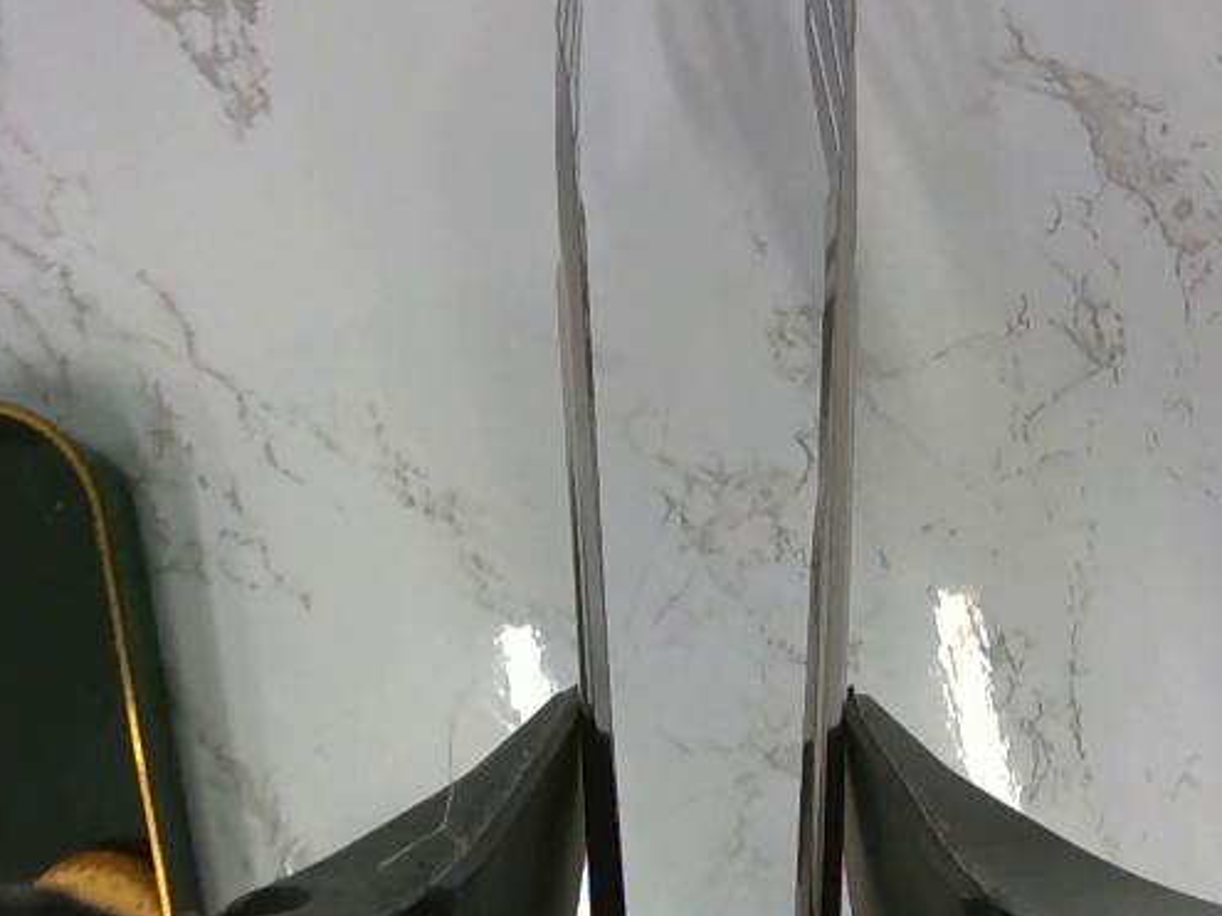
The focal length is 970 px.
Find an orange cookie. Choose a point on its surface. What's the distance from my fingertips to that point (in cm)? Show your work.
Where the fingertips would meet: at (711, 722), depth ≈ 14.9 cm
Orange cookie: at (104, 880), depth ≈ 26.3 cm
Forward = object depth − fingertip depth = 26.3 − 14.9 = 11.4 cm
Right of the fingertips ≈ -16.9 cm
Down from the fingertips ≈ 6.0 cm
Straight-line distance = √(forward² + right² + down²) = √(11.4² + (-16.9)² + 6.0²) = 21.3 cm
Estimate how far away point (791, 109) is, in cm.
22.6
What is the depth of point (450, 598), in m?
0.254
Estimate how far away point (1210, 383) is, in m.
0.222
